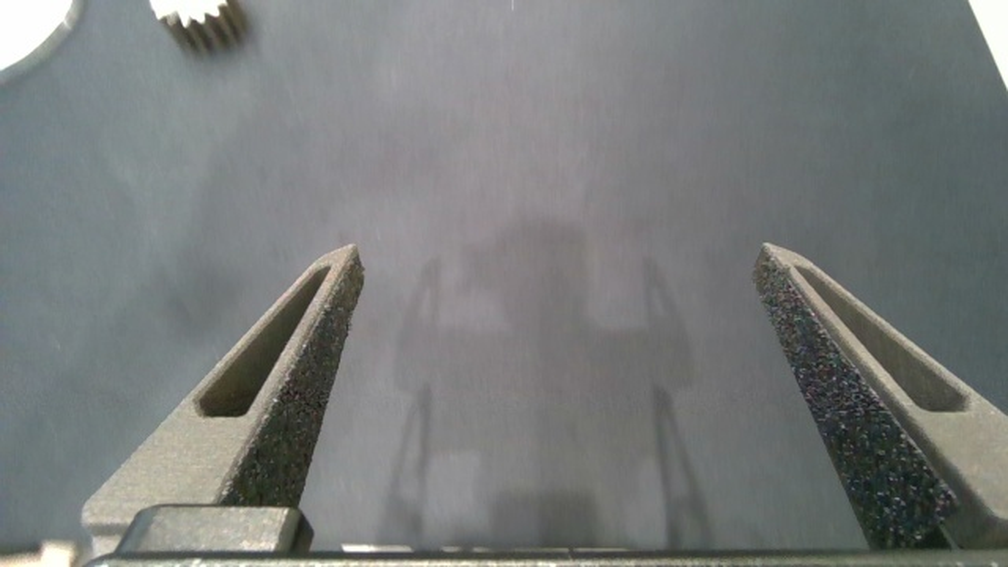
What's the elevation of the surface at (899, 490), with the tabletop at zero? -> Its height is 14.4 centimetres.
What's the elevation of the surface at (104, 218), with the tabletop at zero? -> Its height is 0.0 centimetres.
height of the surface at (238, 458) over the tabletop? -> It's 15.1 centimetres up.
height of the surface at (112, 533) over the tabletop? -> Its height is 15.5 centimetres.
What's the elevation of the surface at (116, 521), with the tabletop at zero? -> Its height is 15.6 centimetres.
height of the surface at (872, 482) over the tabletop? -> It's 13.7 centimetres up.
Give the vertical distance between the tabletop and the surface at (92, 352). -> Its height is 0.0 centimetres.
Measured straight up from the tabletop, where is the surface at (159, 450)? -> Its height is 15.1 centimetres.
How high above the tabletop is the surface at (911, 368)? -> Its height is 13.9 centimetres.
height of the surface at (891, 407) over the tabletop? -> Its height is 14.6 centimetres.
